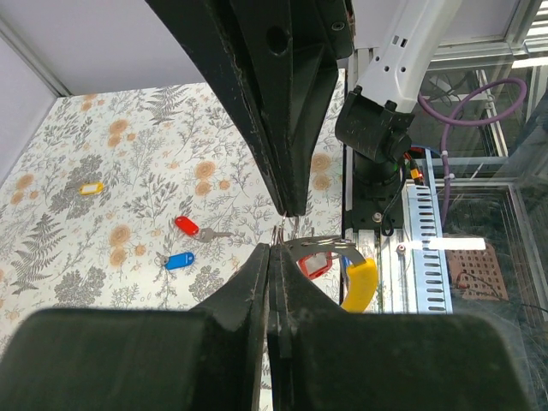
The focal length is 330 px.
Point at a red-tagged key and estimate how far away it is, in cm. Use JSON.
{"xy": [183, 222], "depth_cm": 53.8}
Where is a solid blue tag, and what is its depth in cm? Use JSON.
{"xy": [181, 260], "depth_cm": 50.5}
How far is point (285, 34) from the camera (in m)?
0.111
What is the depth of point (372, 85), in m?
0.389
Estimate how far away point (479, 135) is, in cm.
52.2
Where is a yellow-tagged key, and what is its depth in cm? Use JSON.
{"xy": [362, 274], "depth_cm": 19.4}
